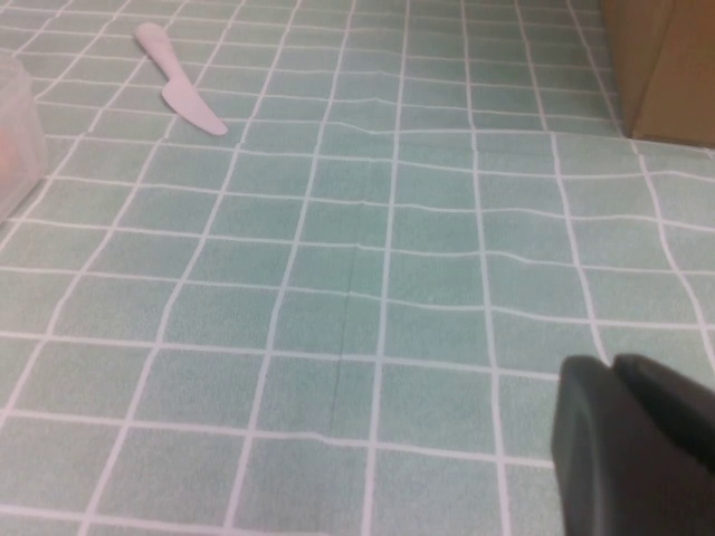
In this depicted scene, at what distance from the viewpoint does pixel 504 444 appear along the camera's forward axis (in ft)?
0.849

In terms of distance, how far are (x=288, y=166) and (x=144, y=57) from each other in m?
0.187

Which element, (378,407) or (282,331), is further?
(282,331)

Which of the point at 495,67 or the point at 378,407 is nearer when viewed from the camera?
the point at 378,407

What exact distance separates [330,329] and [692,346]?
159 millimetres

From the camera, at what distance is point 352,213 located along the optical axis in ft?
1.208

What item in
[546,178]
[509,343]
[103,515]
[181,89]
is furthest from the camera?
[181,89]

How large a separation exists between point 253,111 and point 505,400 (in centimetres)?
27.2

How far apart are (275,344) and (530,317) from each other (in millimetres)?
117

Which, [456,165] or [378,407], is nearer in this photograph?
[378,407]

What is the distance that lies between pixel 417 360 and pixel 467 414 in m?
0.033

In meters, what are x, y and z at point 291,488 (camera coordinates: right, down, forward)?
(-0.021, 0.077, 0.244)

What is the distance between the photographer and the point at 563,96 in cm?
47.4

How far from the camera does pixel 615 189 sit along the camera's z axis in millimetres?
388

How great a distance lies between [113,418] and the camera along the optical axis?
0.266 m

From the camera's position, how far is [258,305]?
0.313 metres

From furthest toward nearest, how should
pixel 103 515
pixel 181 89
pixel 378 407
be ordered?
1. pixel 181 89
2. pixel 378 407
3. pixel 103 515

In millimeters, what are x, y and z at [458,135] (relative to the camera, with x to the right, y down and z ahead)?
(70, -90, 432)

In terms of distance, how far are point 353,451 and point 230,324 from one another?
0.086m

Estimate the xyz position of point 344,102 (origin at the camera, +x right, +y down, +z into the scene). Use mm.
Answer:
(-3, -119, 463)

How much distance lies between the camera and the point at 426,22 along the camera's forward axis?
1.862ft

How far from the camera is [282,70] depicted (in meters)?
0.497

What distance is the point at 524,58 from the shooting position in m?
0.521
